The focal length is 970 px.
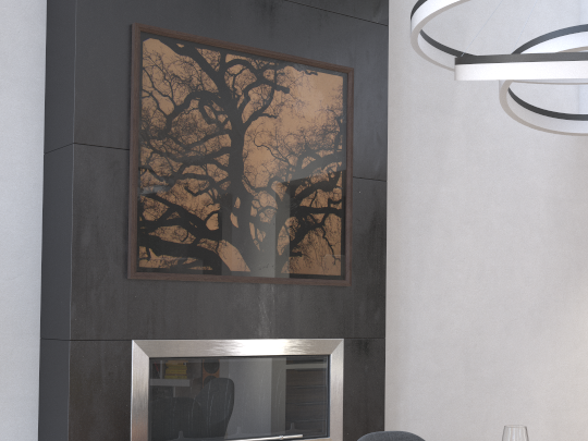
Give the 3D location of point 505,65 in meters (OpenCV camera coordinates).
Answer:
(0.51, -0.37, 2.32)

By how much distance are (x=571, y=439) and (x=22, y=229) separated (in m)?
3.43

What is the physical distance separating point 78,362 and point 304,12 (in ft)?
5.93

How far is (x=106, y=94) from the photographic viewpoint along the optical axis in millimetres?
3800

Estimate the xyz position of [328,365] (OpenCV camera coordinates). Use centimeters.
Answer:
(15, 65, 428)

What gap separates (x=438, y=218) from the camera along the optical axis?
5.11 m

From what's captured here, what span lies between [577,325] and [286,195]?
2.40m

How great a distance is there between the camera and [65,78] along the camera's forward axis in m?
3.81

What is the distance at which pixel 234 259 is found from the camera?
4.03 metres

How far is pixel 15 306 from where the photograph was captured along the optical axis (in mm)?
3864

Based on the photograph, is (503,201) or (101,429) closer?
(101,429)

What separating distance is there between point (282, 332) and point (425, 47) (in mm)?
1745

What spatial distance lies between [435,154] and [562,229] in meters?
1.07

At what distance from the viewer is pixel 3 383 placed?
3.82m

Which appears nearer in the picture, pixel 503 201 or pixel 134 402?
pixel 134 402

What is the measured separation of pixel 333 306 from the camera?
14.1 ft

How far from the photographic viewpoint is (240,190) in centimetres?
407

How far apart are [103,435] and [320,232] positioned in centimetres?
128

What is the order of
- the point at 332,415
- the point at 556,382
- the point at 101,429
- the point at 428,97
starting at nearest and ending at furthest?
the point at 101,429 < the point at 332,415 < the point at 428,97 < the point at 556,382

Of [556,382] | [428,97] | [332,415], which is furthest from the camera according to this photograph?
[556,382]

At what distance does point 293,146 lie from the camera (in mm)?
4234

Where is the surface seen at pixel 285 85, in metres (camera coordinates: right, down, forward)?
(-0.03, -0.58, 4.23)

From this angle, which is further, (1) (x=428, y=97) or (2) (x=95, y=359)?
(1) (x=428, y=97)
